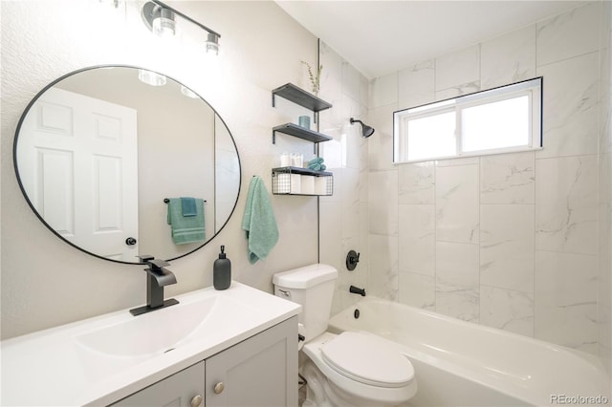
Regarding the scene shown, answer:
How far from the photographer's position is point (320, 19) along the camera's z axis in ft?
5.57

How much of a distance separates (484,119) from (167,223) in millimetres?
2383

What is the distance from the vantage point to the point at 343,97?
214 centimetres

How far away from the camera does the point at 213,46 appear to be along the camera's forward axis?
1119 mm

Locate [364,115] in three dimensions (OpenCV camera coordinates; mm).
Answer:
(590, -887, 2422)

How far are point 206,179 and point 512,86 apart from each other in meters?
2.25

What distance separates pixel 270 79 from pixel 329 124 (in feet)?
2.08

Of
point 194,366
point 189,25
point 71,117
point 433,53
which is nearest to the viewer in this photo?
point 194,366

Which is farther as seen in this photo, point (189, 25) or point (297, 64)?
point (297, 64)

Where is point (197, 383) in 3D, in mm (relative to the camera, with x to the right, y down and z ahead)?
(-300, 499, 668)

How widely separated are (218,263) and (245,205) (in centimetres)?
35

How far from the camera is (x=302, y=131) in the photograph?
1562mm

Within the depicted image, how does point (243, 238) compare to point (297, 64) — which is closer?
point (243, 238)

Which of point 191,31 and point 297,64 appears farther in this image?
point 297,64

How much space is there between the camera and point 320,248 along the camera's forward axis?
189 cm

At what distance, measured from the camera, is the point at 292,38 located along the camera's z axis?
5.51 ft

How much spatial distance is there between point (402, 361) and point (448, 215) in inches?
48.4

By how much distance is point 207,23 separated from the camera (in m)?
1.21

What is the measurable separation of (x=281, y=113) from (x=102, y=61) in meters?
0.92

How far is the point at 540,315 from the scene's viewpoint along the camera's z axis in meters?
1.67

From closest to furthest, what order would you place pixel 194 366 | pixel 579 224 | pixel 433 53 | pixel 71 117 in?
1. pixel 194 366
2. pixel 71 117
3. pixel 579 224
4. pixel 433 53

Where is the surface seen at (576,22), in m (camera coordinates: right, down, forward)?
(1.74, -1.17, 1.56)

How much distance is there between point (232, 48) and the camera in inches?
52.1
